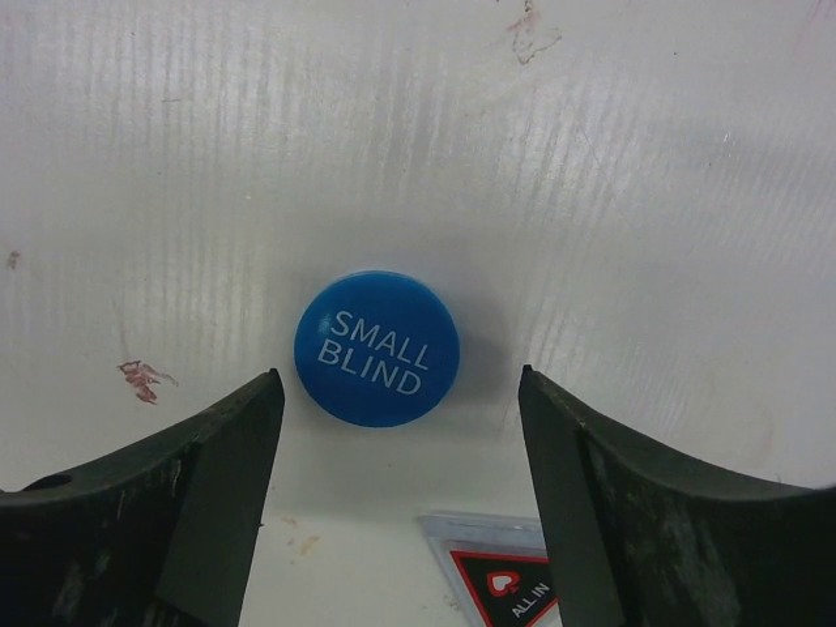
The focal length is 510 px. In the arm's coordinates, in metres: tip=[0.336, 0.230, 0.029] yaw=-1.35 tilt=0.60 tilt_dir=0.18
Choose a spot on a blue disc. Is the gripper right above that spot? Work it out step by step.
Blue disc: at (375, 346)
Spot straight below the gripper: (400, 373)
Error right in the picture ≈ -0.007 m
Error up in the picture ≈ 0.009 m
Picture right, in the arm's axes = (cos(yaw), sin(yaw)) = (cos(-1.35), sin(-1.35)) = (0.219, -0.976)
Picture up, in the arm's axes = (-sin(yaw), cos(yaw)) = (0.976, 0.219)
Move = error right · picture right + error up · picture up = -0.007 · (0.219, -0.976) + 0.009 · (0.976, 0.219) = (0.007, 0.009) m
New position = tip + move = (0.336, 0.230) + (0.007, 0.009) = (0.343, 0.239) m
Length of the move = √(0.007² + 0.009²) = 0.011 m
Lined up (within 0.02 m)? 0.011 < 0.02, so yes
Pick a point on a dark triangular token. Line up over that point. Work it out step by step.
Dark triangular token: at (512, 588)
Spot straight below the gripper: (400, 373)
Error right in the picture ≈ 0.038 m
Error up in the picture ≈ -0.083 m
Picture right, in the arm's axes = (cos(yaw), sin(yaw)) = (cos(-1.35), sin(-1.35)) = (0.219, -0.976)
Picture up, in the arm's axes = (-sin(yaw), cos(yaw)) = (0.976, 0.219)
Move = error right · picture right + error up · picture up = 0.038 · (0.219, -0.976) + (-0.083) · (0.976, 0.219) = (-0.073, -0.055) m
New position = tip + move = (0.336, 0.230) + (-0.073, -0.055) = (0.263, 0.175) m
Length of the move = √((-0.073)² + (-0.055)²) = 0.091 m
Lined up before the move (within 0.02 m)? 0.091 ≥ 0.02, so no
